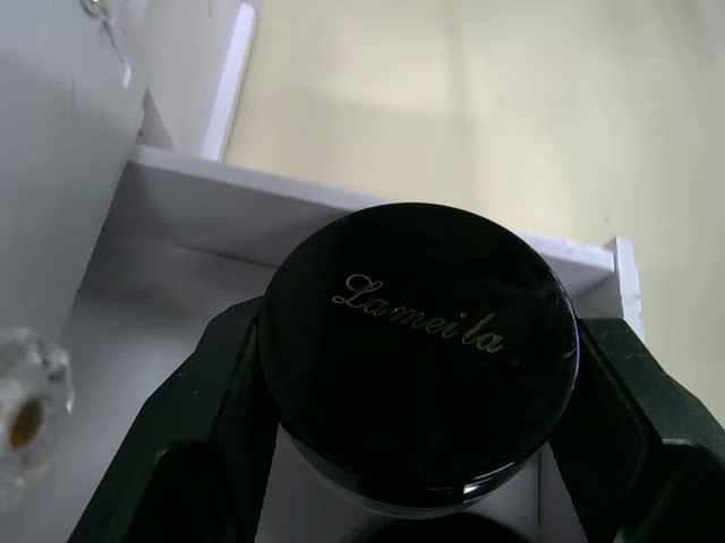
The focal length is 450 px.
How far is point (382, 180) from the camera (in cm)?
16.8
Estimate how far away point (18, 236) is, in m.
0.06
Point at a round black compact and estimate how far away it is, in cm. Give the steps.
Pixel: (419, 342)
Opposite edges: (334, 223), (505, 480)
Apparent size = sqrt((505 - 334)**2 + (480 - 223)**2) = 309 px
True size ~ 4.9 cm
Distance from the camera = focal length * true size / apparent size = 450 * 4.9 / 309 = 7.1 cm
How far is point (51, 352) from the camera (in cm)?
6.6
